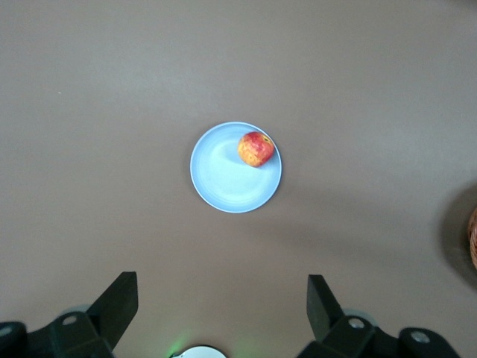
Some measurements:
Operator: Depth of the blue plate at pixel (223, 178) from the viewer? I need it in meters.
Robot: 0.654 m
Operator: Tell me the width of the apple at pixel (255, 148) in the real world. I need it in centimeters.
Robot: 6.9 cm
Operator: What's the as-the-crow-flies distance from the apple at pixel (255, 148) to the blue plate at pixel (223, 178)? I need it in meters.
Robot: 0.123 m
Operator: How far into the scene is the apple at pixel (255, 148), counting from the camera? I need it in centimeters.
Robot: 57.1 cm
